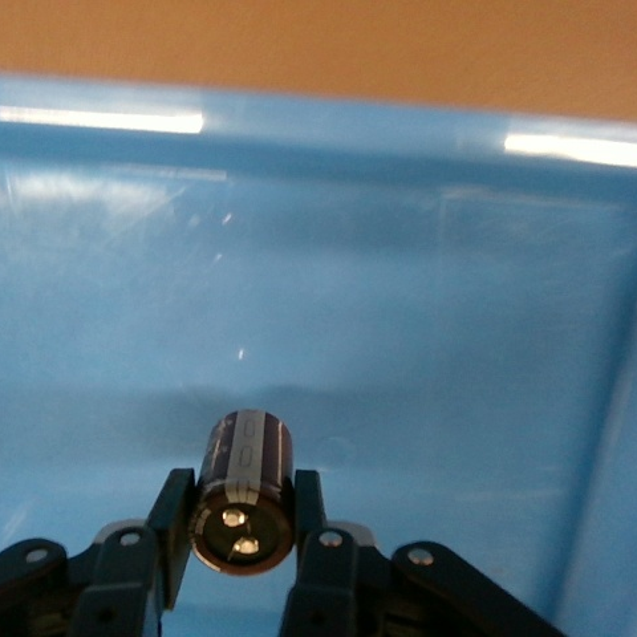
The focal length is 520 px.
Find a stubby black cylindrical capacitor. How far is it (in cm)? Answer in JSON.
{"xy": [242, 527], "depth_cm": 13.6}
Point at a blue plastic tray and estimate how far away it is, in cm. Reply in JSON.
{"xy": [94, 268], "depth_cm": 19.1}
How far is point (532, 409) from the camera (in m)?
0.21
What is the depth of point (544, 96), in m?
0.18
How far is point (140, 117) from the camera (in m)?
0.16
